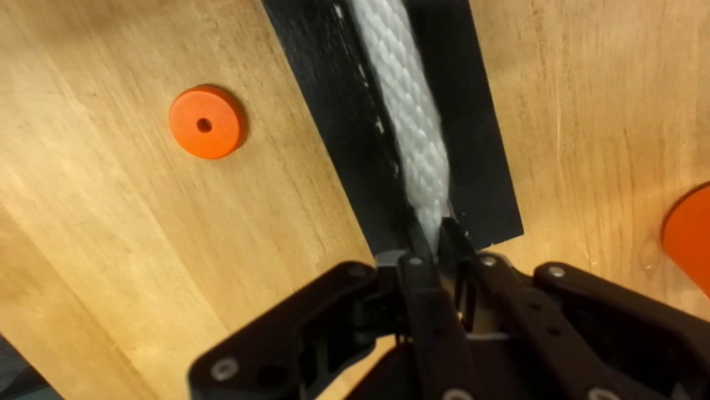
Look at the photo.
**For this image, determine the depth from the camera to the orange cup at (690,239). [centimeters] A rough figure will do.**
About 24 centimeters

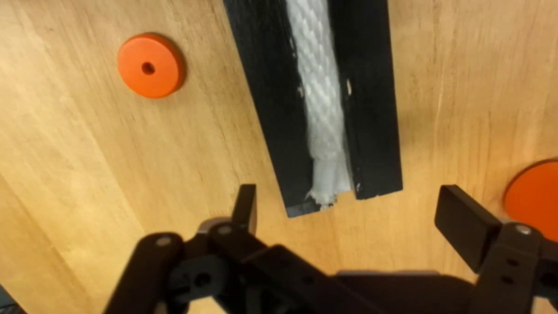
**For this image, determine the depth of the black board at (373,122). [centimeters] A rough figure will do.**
About 18 centimeters

